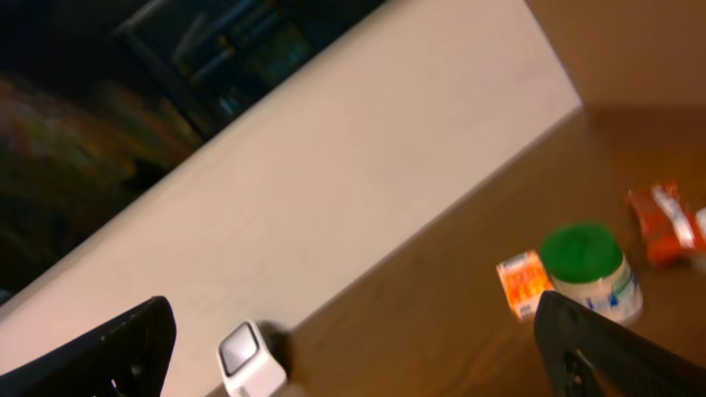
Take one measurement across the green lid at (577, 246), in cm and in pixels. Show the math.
Actual size ≈ 5.7 cm
Edge pixels: (569, 227), (592, 281)
Size in the image = sqrt((592 - 569)^2 + (281 - 227)^2) = 59 px
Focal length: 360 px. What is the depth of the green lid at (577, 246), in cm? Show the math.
Depth = focal length * actual size / size in the image = 360 * 5.7 / 59 = 34.8 cm
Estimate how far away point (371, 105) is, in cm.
63.6
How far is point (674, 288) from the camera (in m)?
0.334
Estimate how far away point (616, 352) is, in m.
0.067
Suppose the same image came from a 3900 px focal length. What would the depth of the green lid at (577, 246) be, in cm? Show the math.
Depth = focal length * actual size / size in the image = 3900 * 5.7 / 59 = 376.8 cm
